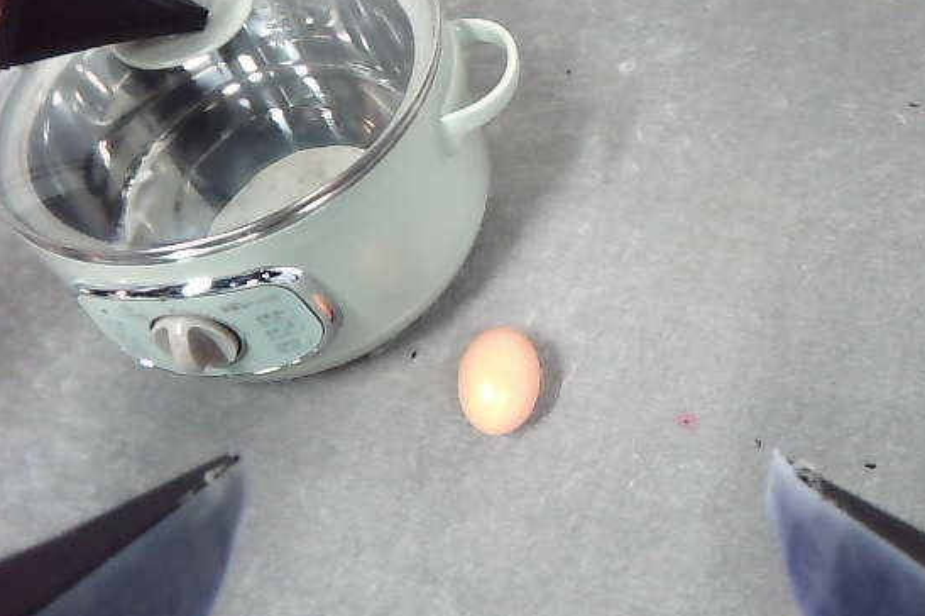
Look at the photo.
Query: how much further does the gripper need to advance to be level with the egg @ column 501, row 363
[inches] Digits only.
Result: 9.5
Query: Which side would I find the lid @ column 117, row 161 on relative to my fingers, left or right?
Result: left
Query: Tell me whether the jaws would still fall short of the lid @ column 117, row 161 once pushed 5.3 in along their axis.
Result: Yes
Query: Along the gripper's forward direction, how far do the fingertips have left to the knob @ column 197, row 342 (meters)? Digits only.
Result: 0.214
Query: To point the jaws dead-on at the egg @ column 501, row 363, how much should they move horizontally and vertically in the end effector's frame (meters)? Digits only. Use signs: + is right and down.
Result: [-0.011, 0.086]
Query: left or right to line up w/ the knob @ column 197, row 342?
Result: left
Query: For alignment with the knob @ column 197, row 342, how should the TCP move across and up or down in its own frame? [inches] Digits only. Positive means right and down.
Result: [-6.0, 2.5]
